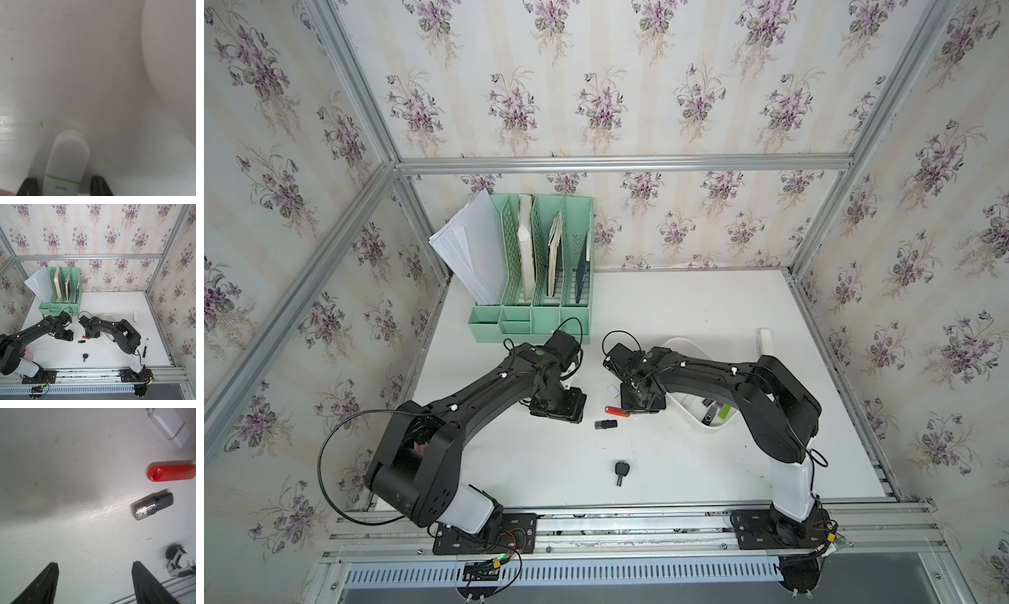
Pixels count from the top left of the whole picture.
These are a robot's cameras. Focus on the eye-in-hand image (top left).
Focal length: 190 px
(1) does the camera sit more than 1.9in from pixel x=108, y=119
Solution: yes
(2) does the camera sit more than 6in from the white usb flash drive at pixel x=67, y=160
Solution: no
(3) does the camera sit more than 1.8in from pixel x=20, y=116
Solution: yes
(4) does the camera sit more than 2in from pixel x=64, y=83
Solution: yes
(5) does the camera sit more than 4.8in from pixel x=69, y=139
Solution: no
(6) does the camera sit more than 2.7in from pixel x=82, y=190
Solution: yes
